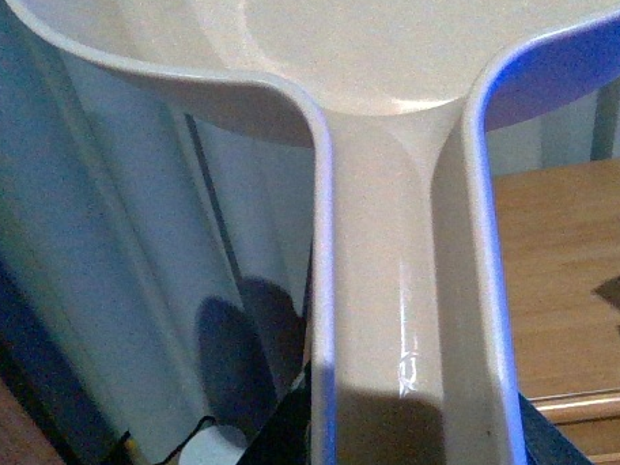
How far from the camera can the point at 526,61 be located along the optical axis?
91 millimetres

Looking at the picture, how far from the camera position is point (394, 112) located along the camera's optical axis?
6.55 inches

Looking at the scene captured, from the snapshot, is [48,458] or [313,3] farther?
[48,458]

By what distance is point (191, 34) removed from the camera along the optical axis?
19.3 cm

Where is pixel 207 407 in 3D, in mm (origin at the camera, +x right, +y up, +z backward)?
(-192, -330, -1023)

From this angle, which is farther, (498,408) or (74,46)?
(74,46)

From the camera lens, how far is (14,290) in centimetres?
87.8

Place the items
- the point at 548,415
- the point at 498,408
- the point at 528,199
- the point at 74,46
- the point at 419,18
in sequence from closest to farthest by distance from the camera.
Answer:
the point at 498,408, the point at 74,46, the point at 419,18, the point at 548,415, the point at 528,199

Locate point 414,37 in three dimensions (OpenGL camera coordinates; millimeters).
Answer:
(34, 63, -176)

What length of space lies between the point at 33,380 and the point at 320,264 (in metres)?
0.995

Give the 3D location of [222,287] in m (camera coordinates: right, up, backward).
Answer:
(-0.134, -0.086, -0.850)

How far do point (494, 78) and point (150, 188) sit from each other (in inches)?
27.59

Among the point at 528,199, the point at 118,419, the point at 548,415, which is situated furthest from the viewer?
the point at 118,419

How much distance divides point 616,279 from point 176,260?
57.8cm

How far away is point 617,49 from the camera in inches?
3.79

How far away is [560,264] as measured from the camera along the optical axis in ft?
1.858

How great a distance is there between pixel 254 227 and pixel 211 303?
0.158 m

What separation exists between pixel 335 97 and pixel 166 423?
970 mm

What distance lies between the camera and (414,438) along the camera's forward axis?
88 mm

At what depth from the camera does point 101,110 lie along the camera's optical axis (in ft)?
2.246

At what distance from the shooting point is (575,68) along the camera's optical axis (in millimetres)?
99

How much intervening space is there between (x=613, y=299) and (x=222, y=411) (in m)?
0.695

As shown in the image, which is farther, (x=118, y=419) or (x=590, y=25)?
(x=118, y=419)
